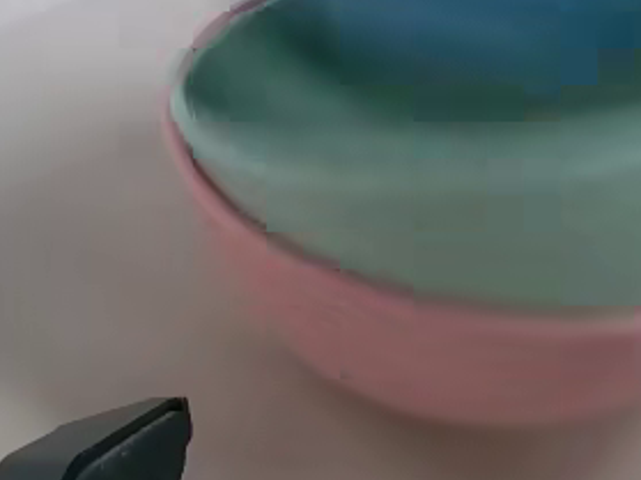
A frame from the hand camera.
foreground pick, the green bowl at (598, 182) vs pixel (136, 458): pixel (136, 458)
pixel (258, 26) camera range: 0.208 meters
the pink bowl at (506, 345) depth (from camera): 0.134 meters
